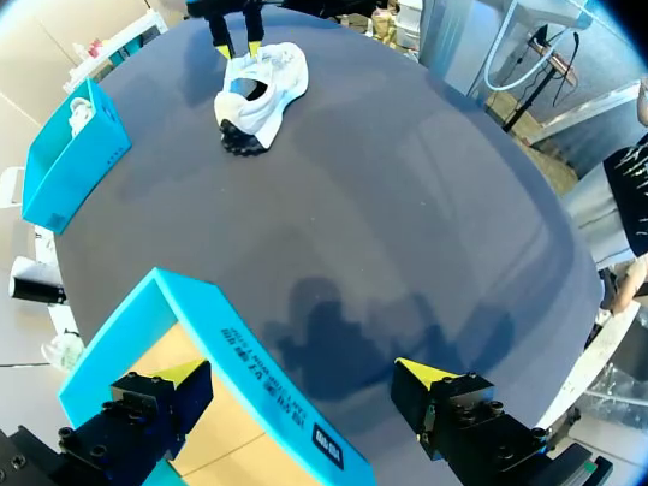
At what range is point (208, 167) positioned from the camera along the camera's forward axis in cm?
39.7

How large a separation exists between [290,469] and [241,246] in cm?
35.0

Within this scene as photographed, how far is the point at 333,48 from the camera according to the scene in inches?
19.37

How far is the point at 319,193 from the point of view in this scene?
1.241ft

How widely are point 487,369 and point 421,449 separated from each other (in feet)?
0.52

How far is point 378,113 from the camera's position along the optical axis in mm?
424

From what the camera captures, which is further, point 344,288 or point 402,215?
point 402,215

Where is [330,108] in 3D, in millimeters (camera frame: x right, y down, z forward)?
(15, -250, 428)

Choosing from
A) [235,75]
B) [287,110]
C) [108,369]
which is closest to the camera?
[108,369]

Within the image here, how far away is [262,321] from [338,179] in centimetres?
23.7

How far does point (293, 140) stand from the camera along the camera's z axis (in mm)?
407

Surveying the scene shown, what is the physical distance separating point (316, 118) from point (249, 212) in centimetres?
21.1

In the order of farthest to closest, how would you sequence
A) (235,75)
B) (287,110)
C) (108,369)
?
(287,110) → (235,75) → (108,369)

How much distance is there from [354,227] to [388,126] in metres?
0.21

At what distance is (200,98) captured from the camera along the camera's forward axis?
1.492ft

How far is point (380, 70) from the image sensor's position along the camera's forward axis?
46.5 centimetres

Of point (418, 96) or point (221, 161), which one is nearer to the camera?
point (221, 161)

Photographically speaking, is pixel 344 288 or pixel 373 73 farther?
pixel 373 73

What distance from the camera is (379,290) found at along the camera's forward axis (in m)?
0.34

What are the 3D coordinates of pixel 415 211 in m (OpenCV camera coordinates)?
(0.140, -0.050, 0.370)

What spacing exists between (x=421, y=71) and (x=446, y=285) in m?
0.49

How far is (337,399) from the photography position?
29.7 centimetres

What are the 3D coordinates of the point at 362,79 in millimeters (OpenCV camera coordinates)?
(87, -344, 453)
